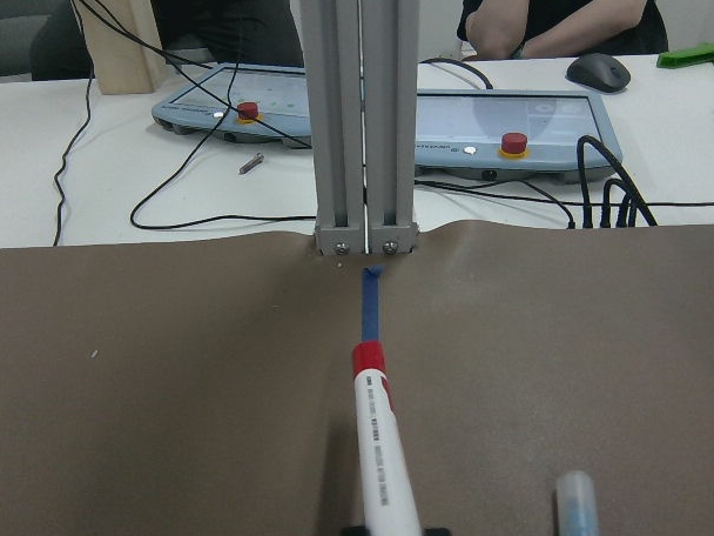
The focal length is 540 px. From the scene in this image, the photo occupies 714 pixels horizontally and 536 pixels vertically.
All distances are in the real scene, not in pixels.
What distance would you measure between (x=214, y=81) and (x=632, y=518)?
85.1 cm

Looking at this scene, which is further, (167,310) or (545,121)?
(545,121)

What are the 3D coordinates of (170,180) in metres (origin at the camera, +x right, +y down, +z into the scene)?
(-0.239, -0.113, 0.702)

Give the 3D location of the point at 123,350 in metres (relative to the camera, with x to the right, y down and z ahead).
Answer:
(-0.137, 0.049, 0.321)

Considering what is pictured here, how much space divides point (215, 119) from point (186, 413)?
57.5 centimetres

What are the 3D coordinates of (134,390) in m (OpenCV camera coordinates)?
(-0.121, 0.067, 0.297)

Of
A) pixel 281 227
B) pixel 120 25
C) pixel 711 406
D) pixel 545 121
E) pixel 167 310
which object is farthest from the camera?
pixel 120 25

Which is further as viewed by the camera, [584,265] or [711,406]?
[584,265]

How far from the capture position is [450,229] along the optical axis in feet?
1.279

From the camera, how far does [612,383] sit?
0.943ft

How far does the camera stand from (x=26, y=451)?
0.270 m

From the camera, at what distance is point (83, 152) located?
77.6cm

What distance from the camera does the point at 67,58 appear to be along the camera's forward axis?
1058mm

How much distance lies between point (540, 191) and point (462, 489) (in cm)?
46.8

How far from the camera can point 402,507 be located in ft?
0.507

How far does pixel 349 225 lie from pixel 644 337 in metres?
0.189

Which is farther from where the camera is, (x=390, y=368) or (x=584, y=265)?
(x=584, y=265)

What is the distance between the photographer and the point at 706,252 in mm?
371

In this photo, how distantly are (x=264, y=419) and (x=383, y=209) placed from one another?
151mm

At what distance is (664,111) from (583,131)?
213 mm

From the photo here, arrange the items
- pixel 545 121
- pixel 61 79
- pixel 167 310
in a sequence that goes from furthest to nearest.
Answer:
pixel 61 79 > pixel 545 121 > pixel 167 310

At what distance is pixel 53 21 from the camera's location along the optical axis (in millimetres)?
1073

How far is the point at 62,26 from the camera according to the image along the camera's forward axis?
105.6 centimetres
